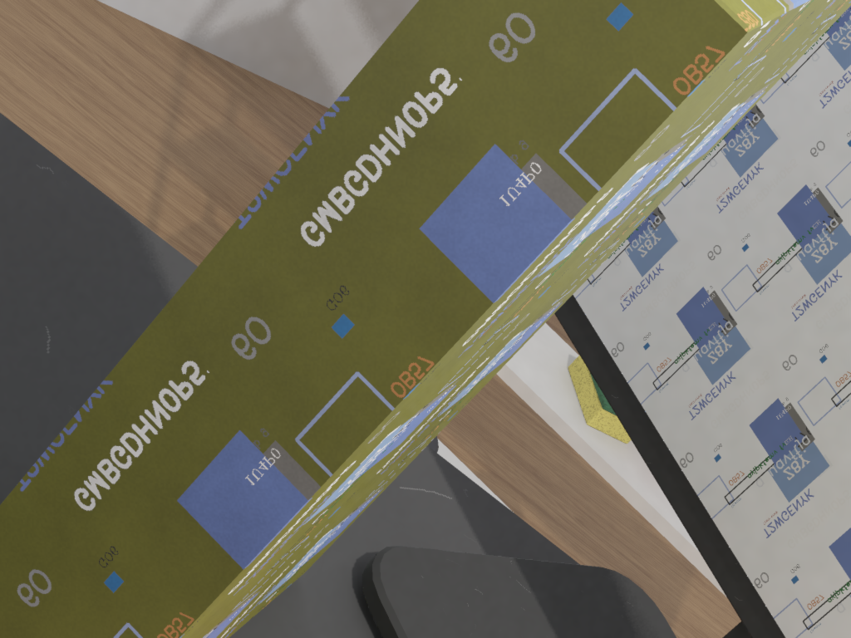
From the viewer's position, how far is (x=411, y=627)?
0.68 meters

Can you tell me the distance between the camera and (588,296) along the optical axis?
74.6 cm

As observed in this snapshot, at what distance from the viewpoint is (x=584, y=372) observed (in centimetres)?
214.1

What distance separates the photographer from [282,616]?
658mm

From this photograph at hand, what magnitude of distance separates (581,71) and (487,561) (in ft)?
1.26

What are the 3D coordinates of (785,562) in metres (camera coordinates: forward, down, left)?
(0.668, 0.084, -0.124)

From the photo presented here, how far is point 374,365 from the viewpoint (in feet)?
1.39

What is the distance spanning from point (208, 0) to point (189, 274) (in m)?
2.40

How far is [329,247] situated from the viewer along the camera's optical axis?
0.42 m

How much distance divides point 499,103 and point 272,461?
100 mm

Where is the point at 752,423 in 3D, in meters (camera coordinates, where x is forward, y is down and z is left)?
(0.686, 0.037, -0.115)

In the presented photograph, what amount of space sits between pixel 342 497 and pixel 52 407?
17.3 centimetres

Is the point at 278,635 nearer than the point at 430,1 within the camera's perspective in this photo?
No

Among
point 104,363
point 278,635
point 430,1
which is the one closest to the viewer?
point 430,1

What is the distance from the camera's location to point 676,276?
0.72 m

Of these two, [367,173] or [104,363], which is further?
[104,363]

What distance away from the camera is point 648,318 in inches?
28.52

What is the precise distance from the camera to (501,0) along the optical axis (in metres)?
0.39

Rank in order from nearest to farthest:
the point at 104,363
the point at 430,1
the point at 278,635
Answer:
the point at 430,1
the point at 278,635
the point at 104,363

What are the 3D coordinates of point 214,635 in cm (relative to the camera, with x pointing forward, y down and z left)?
(56.1, 9.2, 6.1)

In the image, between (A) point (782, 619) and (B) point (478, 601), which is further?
(B) point (478, 601)

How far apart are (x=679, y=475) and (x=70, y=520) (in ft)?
0.98

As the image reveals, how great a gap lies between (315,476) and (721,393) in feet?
0.96
